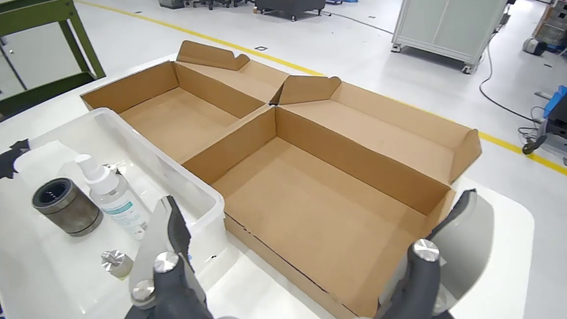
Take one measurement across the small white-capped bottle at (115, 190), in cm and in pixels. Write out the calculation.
Actual size ≈ 4.0 cm
Edges: (99, 207), (126, 180)
Size in the image = √((126 − 99)² + (207 − 180)²) = 38 px
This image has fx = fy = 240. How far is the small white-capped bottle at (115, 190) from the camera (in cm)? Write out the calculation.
Depth = focal length × actual size / size in the image = 240 × 4.0 / 38 = 25.3 cm
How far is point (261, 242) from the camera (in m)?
0.266
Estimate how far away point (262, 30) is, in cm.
279.0
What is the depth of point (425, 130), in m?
0.496
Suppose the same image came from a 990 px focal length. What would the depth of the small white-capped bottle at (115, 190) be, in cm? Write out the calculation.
Depth = focal length × actual size / size in the image = 990 × 4.0 / 38 = 104.2 cm
